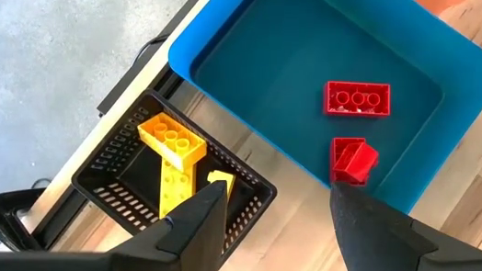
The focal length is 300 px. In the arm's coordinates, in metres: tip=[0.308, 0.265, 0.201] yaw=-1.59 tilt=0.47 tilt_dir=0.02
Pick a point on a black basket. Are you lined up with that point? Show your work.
Black basket: pixel (117, 178)
Where the gripper would land: (272, 187)
Error right in the picture ~ -0.163 m
Error up in the picture ~ 0.009 m
Picture right, in the arm's axes = (cos(yaw), sin(yaw)) = (cos(-1.59), sin(-1.59)) = (-0.019, -1.000)
Picture up, in the arm's axes = (-sin(yaw), cos(yaw)) = (1.000, -0.019)
Move = error right * picture right + error up * picture up = -0.163 * (-0.019, -1.000) + 0.009 * (1.000, -0.019) = (0.012, 0.163) m
Target = tip + move = (0.308, 0.265) + (0.012, 0.163) = (0.320, 0.428) m
Distance to move = sqrt(0.012**2 + 0.163**2) = 0.163 m
Lined up (within 0.02 m)? 0.163 >= 0.02, so no
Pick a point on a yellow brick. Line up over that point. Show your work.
Yellow brick: pixel (167, 137)
Where the gripper would land: (272, 187)
Error right in the picture ~ -0.103 m
Error up in the picture ~ 0.049 m
Picture right, in the arm's axes = (cos(yaw), sin(yaw)) = (cos(-1.59), sin(-1.59)) = (-0.019, -1.000)
Picture up, in the arm's axes = (-sin(yaw), cos(yaw)) = (1.000, -0.019)
Move = error right * picture right + error up * picture up = -0.103 * (-0.019, -1.000) + 0.049 * (1.000, -0.019) = (0.051, 0.102) m
Target = tip + move = (0.308, 0.265) + (0.051, 0.102) = (0.359, 0.367) m
Distance to move = sqrt(0.051**2 + 0.102**2) = 0.114 m
Already lined up (within 0.02 m)? 0.114 >= 0.02, so no
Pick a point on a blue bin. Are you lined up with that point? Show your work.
Blue bin: pixel (288, 32)
Where the gripper would land: (272, 187)
Error right in the picture ~ 0.020 m
Error up in the picture ~ 0.172 m
Picture right, in the arm's axes = (cos(yaw), sin(yaw)) = (cos(-1.59), sin(-1.59)) = (-0.019, -1.000)
Picture up, in the arm's axes = (-sin(yaw), cos(yaw)) = (1.000, -0.019)
Move = error right * picture right + error up * picture up = 0.020 * (-0.019, -1.000) + 0.172 * (1.000, -0.019) = (0.172, -0.023) m
Target = tip + move = (0.308, 0.265) + (0.172, -0.023) = (0.480, 0.242) m
Distance to move = sqrt(0.172**2 + (-0.023)**2) = 0.174 m
Lined up (within 0.02 m)? 0.174 >= 0.02, so no
